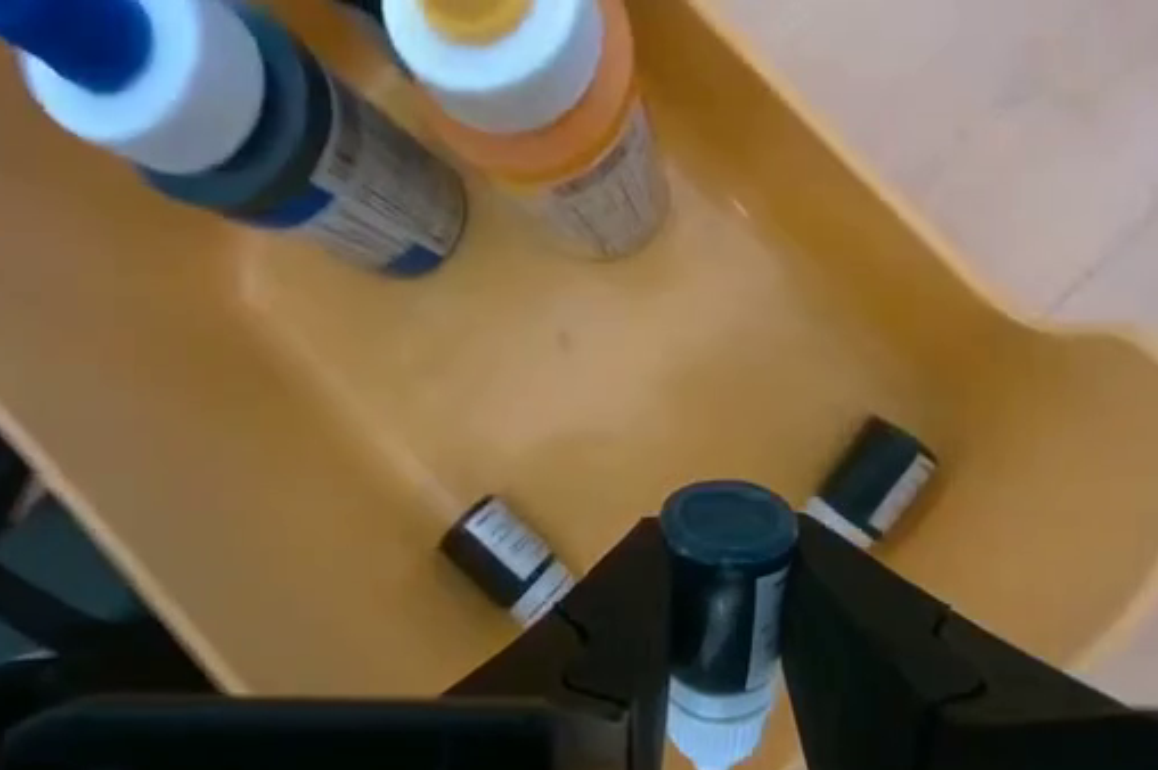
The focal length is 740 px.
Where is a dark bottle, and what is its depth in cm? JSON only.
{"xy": [721, 598], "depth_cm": 8.7}
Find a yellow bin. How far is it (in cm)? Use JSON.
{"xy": [1036, 456], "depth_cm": 14.2}
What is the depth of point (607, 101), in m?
0.112
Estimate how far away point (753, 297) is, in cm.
18.6
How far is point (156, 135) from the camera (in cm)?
10.2
